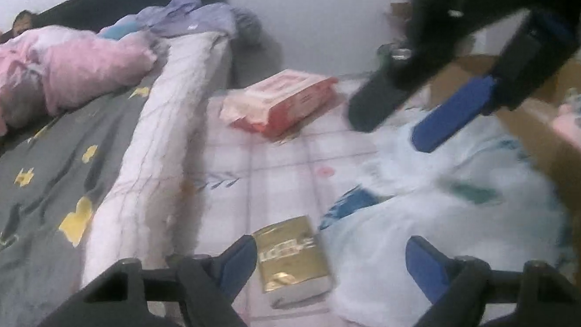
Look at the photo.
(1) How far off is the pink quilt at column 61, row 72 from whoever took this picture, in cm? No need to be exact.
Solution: About 61 cm
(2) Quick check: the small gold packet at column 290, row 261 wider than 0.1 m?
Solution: No
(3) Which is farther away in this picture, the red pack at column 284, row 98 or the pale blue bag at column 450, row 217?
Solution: The red pack
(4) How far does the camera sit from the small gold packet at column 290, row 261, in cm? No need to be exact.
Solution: About 26 cm
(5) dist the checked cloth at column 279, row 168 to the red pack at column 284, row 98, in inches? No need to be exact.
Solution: About 5 in
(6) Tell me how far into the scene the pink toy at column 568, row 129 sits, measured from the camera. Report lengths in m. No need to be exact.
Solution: About 0.33 m
